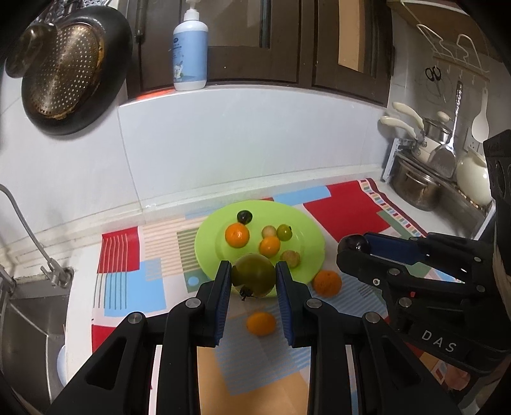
<question>Can you tell me whether the small orange fruit at <236, 232> or the green fruit at <252, 274> is closer to the camera?
[1] the small orange fruit [2] the green fruit</question>
<answer>[2] the green fruit</answer>
<question>At what distance from the camera does the green plate at <307, 241> appear?
[1] 73.1 centimetres [2] 33.3 centimetres [3] 351.9 centimetres [4] 160.4 centimetres</question>
<answer>[2] 33.3 centimetres</answer>
<question>How wide do my fingers need to spread to hold the green fruit at <252, 274>?</question>
<answer>2.6 centimetres</answer>
<question>Can you tell whether the small orange fruit at <236, 232> is broader than 7 centimetres?
[1] No [2] Yes</question>
<answer>[1] No</answer>
